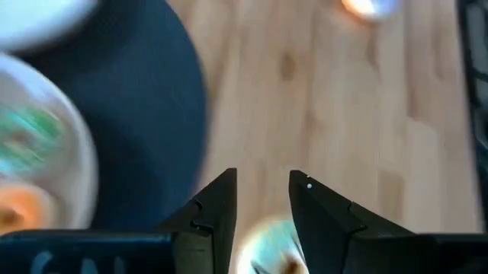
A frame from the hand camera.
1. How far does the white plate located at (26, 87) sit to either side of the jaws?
0.176 m left
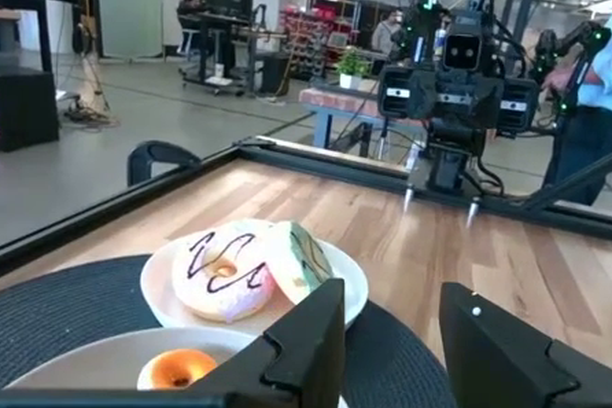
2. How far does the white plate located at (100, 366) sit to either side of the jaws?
0.173 m left
